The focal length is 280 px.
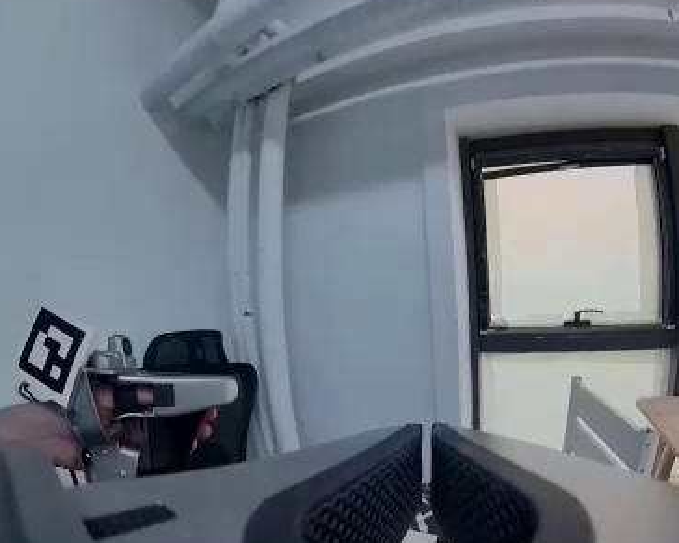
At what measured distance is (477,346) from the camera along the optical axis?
1.067 meters

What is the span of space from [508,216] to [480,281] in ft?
1.052

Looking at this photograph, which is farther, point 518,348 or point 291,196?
point 291,196

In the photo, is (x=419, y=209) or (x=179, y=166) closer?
(x=419, y=209)

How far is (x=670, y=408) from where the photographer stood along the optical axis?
39.9 centimetres

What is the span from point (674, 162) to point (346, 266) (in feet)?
4.638

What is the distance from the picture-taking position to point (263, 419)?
110.4 centimetres

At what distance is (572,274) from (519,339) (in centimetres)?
36.5

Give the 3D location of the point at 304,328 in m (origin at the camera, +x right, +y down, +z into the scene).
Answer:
(-0.156, 0.240, 1.227)

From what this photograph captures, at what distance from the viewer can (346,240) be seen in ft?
3.656

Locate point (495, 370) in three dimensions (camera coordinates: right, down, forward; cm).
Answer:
(67.4, 44.6, 106.0)

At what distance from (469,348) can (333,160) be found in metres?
0.949

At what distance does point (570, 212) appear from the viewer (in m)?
0.907

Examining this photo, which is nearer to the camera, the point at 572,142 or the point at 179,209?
the point at 572,142

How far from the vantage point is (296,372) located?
4.103ft

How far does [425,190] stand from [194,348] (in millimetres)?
1059

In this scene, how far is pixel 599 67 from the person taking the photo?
1.913 ft

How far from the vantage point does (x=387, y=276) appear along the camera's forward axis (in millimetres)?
1012

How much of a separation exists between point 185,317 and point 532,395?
160.1 cm

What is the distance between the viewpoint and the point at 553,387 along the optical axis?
91.0 cm

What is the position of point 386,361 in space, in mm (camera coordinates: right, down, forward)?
(163, 337, 1010)
